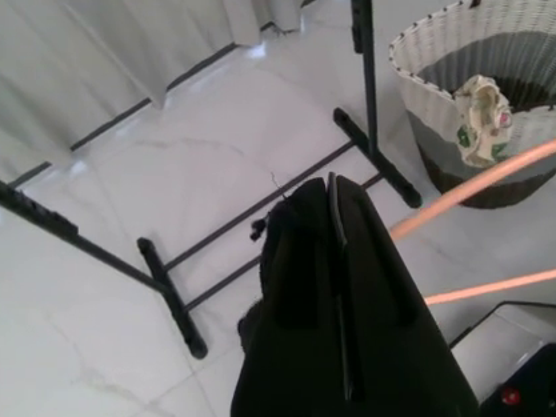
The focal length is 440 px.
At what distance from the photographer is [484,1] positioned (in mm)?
893

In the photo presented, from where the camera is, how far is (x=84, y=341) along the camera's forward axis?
1.244m

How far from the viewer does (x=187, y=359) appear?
116.4 cm

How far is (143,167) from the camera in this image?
1465mm

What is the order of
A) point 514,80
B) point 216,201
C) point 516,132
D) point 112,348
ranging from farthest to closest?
point 216,201, point 112,348, point 514,80, point 516,132

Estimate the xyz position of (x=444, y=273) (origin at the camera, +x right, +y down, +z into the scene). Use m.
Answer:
(0.436, 0.170, 1.117)

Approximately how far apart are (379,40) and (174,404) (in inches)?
51.42

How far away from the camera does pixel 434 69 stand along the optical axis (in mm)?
1036

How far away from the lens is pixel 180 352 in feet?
3.858

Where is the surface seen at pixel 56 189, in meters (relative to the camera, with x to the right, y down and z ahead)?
(-0.753, -0.064, 1.496)

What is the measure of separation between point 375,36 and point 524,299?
0.978 meters

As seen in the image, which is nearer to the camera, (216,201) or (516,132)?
(516,132)

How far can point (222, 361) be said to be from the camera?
1142 mm

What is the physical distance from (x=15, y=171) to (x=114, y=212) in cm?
40.4

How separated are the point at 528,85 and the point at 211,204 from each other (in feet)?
3.101

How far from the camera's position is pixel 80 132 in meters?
1.530

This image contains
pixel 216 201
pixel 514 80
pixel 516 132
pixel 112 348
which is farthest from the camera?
pixel 216 201

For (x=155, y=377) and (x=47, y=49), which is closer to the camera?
(x=155, y=377)

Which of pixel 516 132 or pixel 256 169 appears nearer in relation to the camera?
pixel 516 132

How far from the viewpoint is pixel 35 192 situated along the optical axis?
150.9 centimetres

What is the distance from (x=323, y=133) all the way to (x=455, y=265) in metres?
0.565

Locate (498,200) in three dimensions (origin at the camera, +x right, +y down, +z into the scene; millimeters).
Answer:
(576, -21, 1111)

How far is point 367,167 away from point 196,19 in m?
0.767
